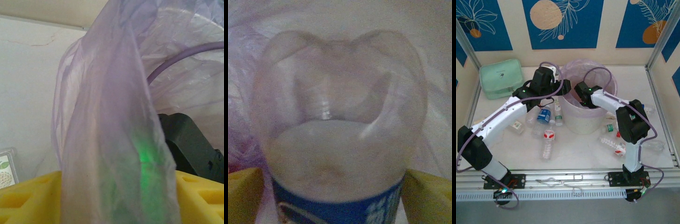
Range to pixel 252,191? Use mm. 84 millimetres
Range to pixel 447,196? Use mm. 70 millimetres
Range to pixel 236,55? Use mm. 107 millimetres
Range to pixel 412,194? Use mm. 87 millimetres
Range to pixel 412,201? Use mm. 87 millimetres
